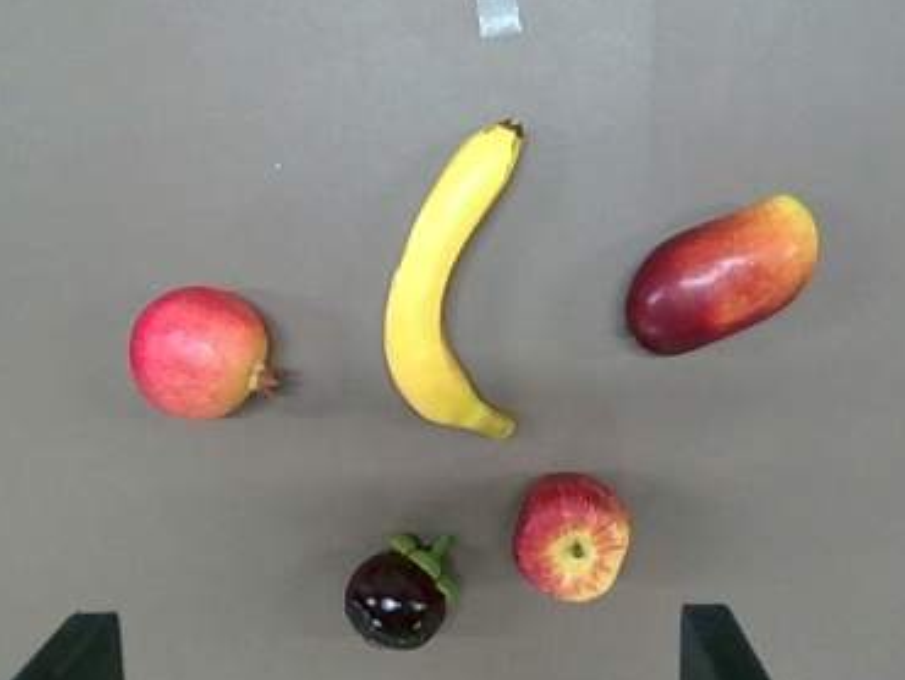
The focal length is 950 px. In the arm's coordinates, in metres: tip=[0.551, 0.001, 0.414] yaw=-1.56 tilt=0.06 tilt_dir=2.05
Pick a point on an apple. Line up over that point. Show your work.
Apple: at (576, 536)
Spot straight below the gripper: (487, 295)
Gap right in the picture ≈ 0.051 m
Gap up in the picture ≈ -0.130 m
Picture right, in the arm's axes = (cos(yaw), sin(yaw)) = (cos(-1.56), sin(-1.56)) = (0.011, -1.000)
Picture up, in the arm's axes = (-sin(yaw), cos(yaw)) = (1.000, 0.011)
Move = gap right * picture right + gap up * picture up = 0.051 * (0.011, -1.000) + (-0.130) * (1.000, 0.011) = (-0.129, -0.052) m
Goal = tip + move = (0.551, 0.001) + (-0.129, -0.052) = (0.422, -0.051) m
Distance to move = sqrt((-0.129)^2 + (-0.052)^2) = 0.139 m
Lined up already (within 0.02 m)? 0.139 >= 0.02, so no
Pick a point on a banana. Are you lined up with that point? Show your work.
Banana: at (441, 284)
Spot straight below the gripper: (487, 295)
Gap right in the picture ≈ -0.026 m
Gap up in the picture ≈ 0.009 m
Picture right, in the arm's axes = (cos(yaw), sin(yaw)) = (cos(-1.56), sin(-1.56)) = (0.011, -1.000)
Picture up, in the arm's axes = (-sin(yaw), cos(yaw)) = (1.000, 0.011)
Move = gap right * picture right + gap up * picture up = -0.026 * (0.011, -1.000) + 0.009 * (1.000, 0.011) = (0.009, 0.026) m
Goal = tip + move = (0.551, 0.001) + (0.009, 0.026) = (0.560, 0.027) m
Distance to move = sqrt(0.009^2 + 0.026^2) = 0.028 m
Lined up (within 0.02 m)? 0.028 >= 0.02, so no
